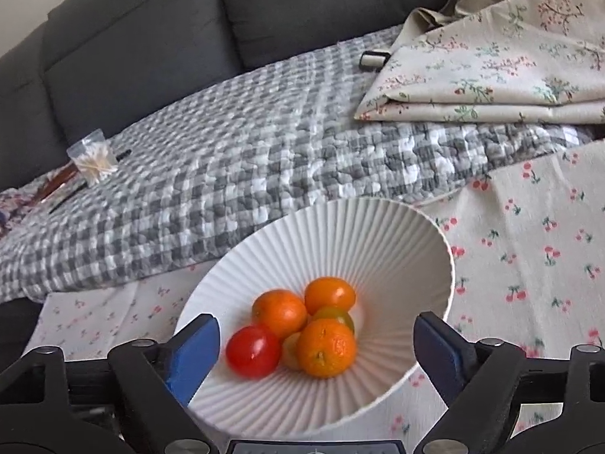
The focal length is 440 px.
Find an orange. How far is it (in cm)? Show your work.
Pixel: (324, 344)
Endpoints: (296, 348), (357, 348)
Span in pixels = 357 - 296 = 61 px
True span ≈ 3.7 cm
Depth = focal length · true span / span in pixels = 440 · 3.7 / 61 = 26.7 cm
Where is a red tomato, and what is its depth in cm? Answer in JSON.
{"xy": [252, 352], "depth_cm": 27.6}
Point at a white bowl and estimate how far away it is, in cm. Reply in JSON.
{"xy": [393, 256], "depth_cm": 32.1}
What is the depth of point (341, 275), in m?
0.348
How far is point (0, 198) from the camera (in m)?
0.948
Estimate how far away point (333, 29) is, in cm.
78.8
